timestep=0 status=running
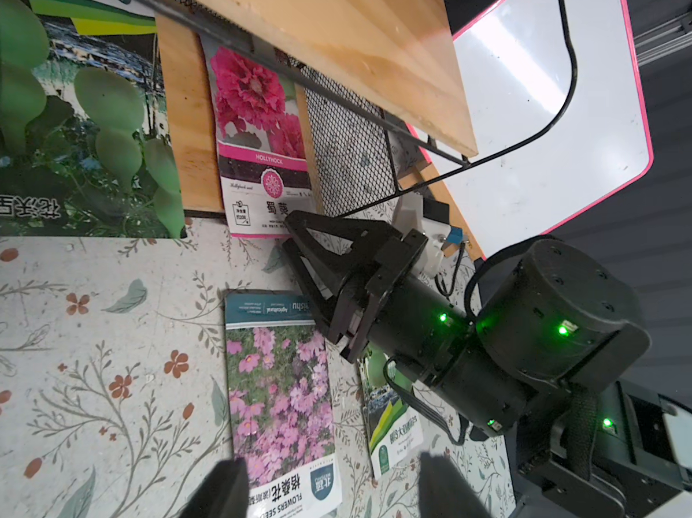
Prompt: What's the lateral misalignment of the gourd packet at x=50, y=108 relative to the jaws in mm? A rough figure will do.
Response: left by 146 mm

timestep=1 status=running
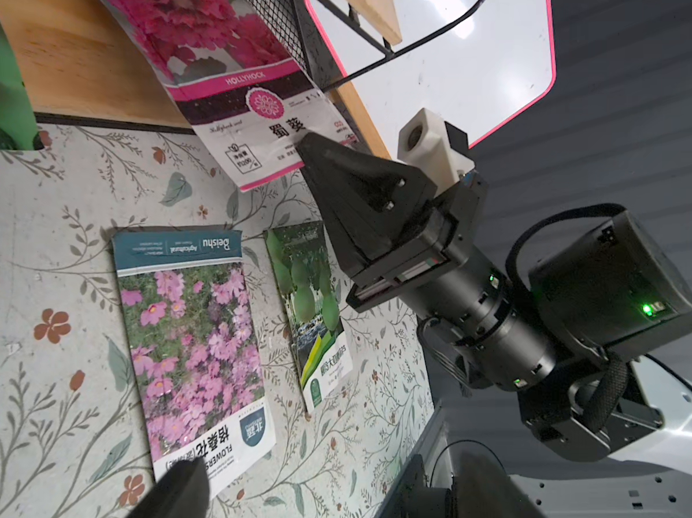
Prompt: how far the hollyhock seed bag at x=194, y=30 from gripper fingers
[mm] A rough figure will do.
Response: about 267 mm

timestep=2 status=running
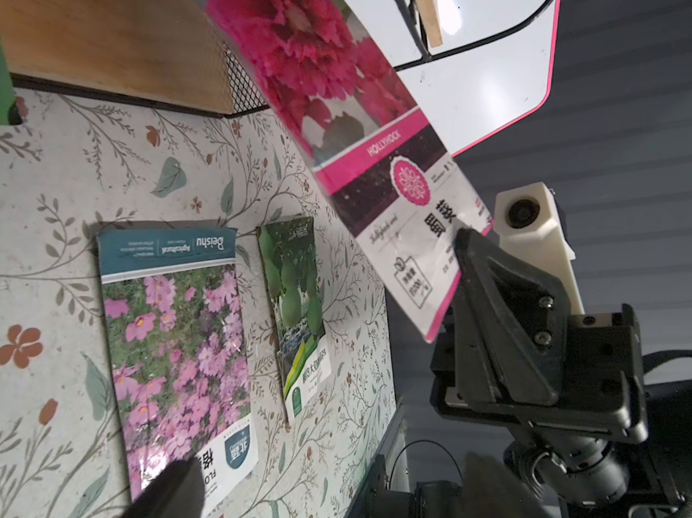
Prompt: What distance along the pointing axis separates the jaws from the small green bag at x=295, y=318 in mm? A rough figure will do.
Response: about 254 mm

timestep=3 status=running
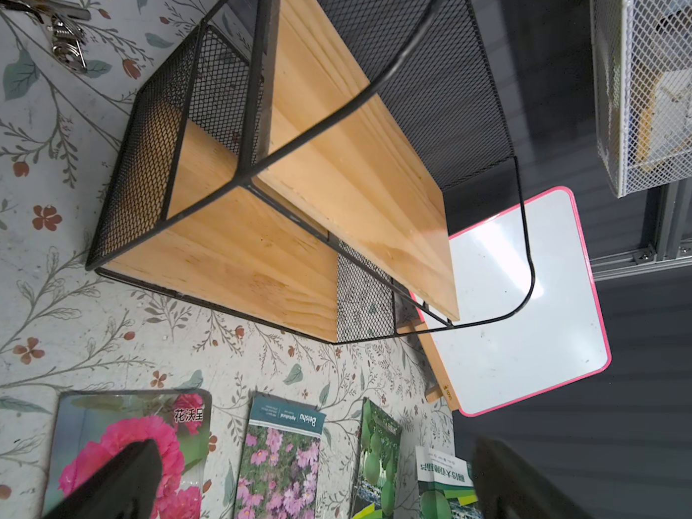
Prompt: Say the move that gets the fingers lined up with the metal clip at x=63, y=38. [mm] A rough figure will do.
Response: left by 183 mm; up by 118 mm

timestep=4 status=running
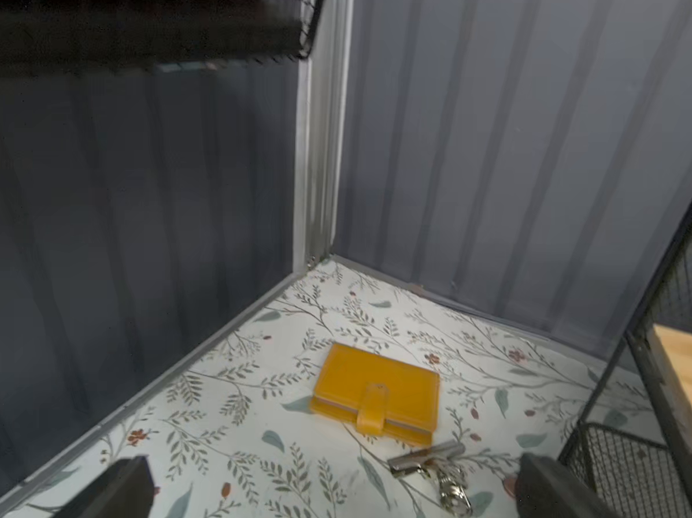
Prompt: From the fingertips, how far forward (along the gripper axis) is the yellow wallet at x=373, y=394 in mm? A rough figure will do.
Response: about 184 mm

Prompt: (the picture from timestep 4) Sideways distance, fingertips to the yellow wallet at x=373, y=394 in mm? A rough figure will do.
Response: right by 39 mm

